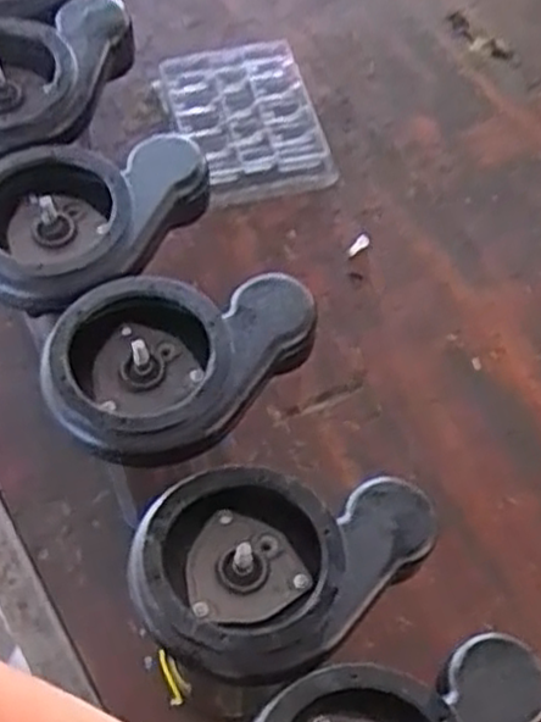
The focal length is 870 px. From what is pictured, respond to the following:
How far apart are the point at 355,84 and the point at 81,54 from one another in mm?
345

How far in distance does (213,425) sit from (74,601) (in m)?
0.207

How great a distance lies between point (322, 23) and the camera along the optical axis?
1.013 m

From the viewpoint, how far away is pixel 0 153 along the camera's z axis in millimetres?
642

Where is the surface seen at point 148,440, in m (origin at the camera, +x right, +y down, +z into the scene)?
(-0.072, 0.048, 0.509)

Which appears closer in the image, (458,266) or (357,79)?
(458,266)

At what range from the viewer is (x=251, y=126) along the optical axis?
2.927 feet

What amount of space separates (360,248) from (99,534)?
0.360 metres

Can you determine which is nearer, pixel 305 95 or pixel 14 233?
pixel 14 233

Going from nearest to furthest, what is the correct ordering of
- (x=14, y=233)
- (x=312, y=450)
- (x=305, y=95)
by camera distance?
(x=14, y=233)
(x=312, y=450)
(x=305, y=95)

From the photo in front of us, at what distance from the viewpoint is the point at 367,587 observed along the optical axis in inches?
18.02

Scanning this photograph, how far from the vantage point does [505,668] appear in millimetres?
431

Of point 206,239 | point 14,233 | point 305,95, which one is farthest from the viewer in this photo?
point 305,95

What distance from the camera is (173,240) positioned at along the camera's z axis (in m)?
0.802

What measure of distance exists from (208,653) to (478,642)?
141mm

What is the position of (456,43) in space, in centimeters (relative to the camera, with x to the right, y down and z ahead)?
(19.3, -31.9, 100.5)

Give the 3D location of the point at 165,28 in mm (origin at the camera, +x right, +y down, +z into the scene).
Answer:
(-113, -338, 1009)

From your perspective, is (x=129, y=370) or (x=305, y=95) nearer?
(x=129, y=370)

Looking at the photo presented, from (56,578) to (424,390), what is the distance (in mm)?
343

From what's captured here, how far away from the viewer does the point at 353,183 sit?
2.901 feet

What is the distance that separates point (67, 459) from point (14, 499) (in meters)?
0.054

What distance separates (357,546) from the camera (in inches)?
18.45

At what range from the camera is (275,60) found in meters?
0.959
